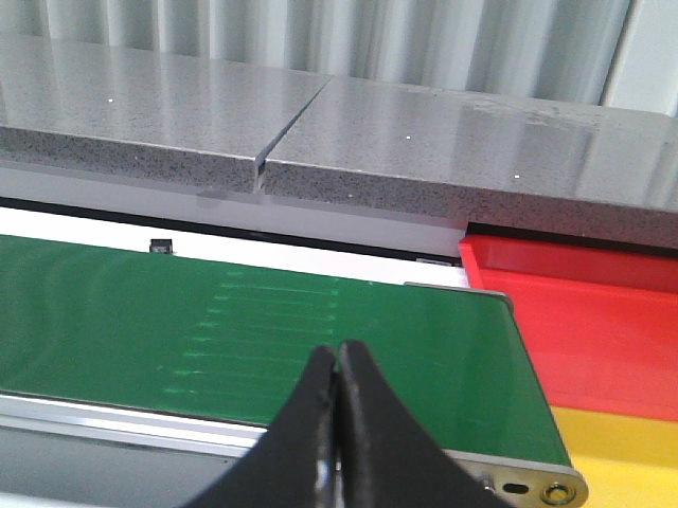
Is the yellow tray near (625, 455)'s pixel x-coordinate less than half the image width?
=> no
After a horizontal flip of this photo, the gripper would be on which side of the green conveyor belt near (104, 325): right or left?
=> left
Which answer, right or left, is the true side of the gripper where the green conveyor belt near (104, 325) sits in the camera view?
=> left
